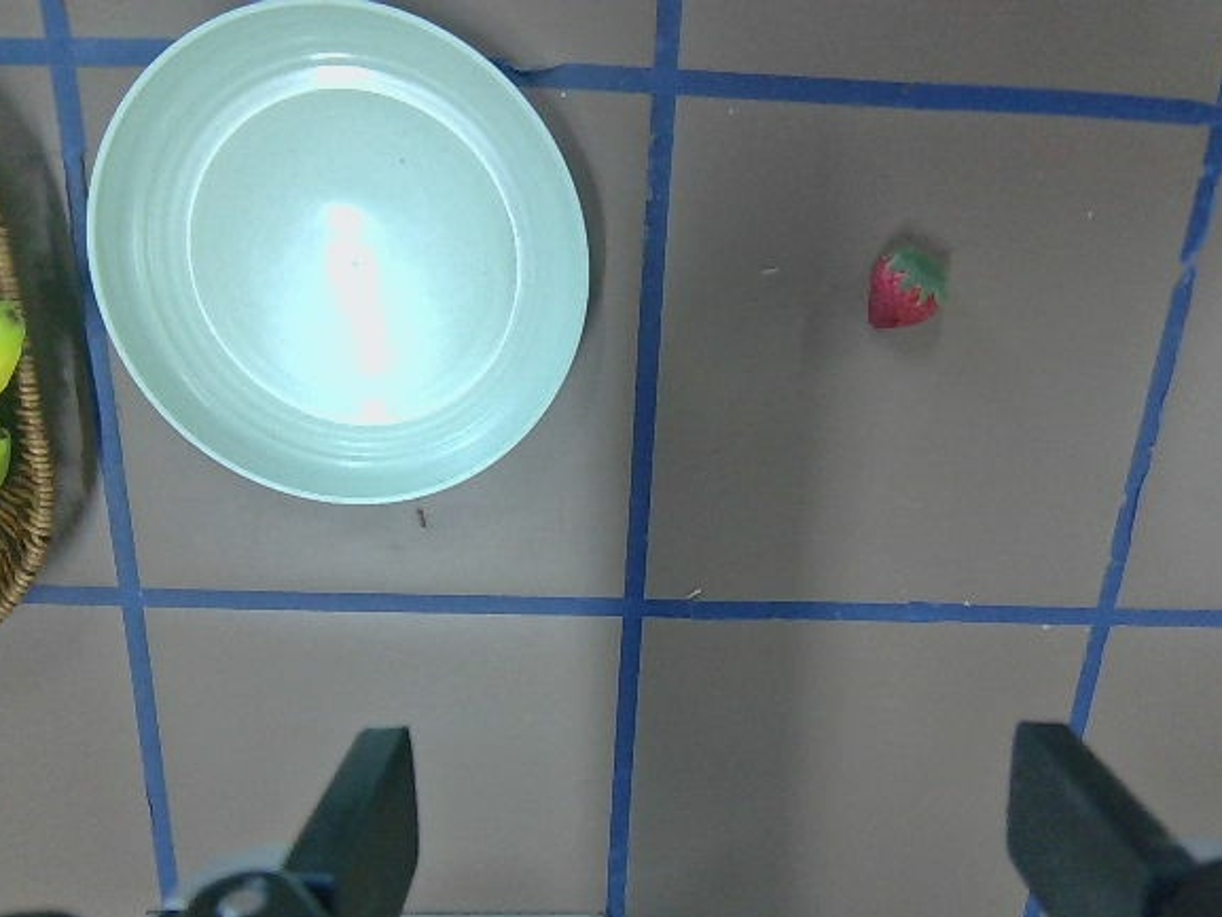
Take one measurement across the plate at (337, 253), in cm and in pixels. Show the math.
True span ≈ 19.4 cm
Edge pixels: (90, 250), (585, 250)
Span in the image = 585 − 90 = 495 px
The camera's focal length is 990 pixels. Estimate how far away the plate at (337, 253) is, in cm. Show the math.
Distance from the camera = focal length × true span ÷ span in the image = 990 × 19.4 ÷ 495 = 38.8 cm
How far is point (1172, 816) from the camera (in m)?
0.544
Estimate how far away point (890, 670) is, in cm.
50.1
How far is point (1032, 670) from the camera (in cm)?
50.6
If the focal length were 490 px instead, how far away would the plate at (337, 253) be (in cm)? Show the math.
Distance from the camera = focal length × true span ÷ span in the image = 490 × 19.4 ÷ 495 = 19.2 cm
